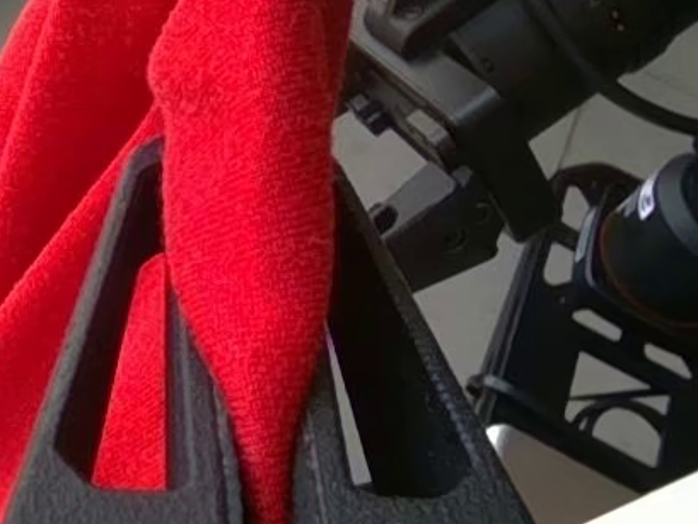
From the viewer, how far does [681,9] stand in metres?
0.345

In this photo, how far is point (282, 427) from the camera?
8.9 cm

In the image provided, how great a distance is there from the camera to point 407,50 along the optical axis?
1.078 feet

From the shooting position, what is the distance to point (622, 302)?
0.712m

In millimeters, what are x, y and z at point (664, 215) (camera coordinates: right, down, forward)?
(174, -28, 675)

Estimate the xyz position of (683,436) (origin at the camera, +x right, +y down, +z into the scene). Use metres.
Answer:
(0.190, 0.101, 0.706)

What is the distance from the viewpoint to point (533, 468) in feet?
2.079

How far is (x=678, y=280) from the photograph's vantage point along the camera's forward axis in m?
0.687

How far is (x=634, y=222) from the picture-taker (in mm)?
698

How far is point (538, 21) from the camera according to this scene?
1.081 feet

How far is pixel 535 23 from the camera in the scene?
0.332m

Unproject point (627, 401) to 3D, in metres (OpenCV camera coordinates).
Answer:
(0.162, 0.083, 0.716)
